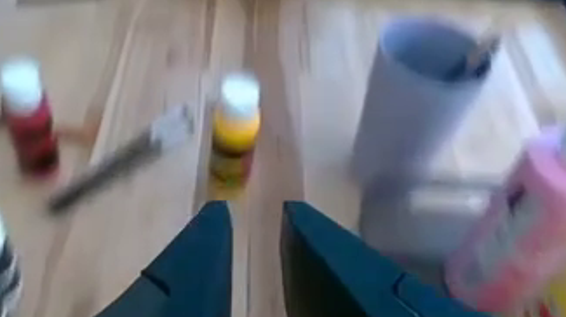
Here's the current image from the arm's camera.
- If a tape measure were stretched from the yellow-labelled bottle at column 235, row 129 to the purple cup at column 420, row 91, which way would it unroll in the image, left or right?
- Right
- Taking horizontal pixel position as a number rising toward the right, does the purple cup score higher than the yellow-labelled bottle at column 235, row 129?
- Yes
